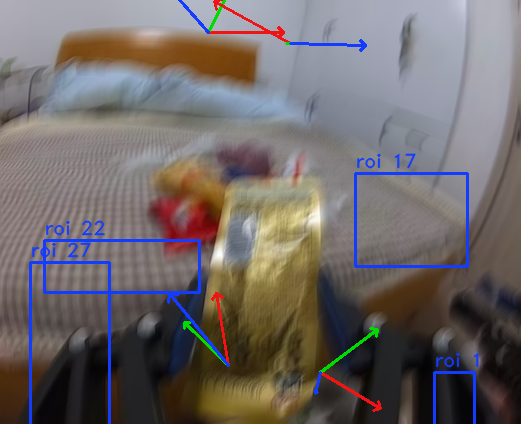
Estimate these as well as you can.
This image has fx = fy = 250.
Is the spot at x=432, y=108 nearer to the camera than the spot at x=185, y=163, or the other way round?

spot at x=185, y=163

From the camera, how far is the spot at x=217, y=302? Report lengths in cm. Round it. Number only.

11

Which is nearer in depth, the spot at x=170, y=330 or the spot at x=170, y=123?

spot at x=170, y=330

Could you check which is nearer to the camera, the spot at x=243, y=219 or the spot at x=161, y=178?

spot at x=243, y=219

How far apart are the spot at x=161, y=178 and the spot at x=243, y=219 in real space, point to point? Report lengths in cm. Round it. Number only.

23

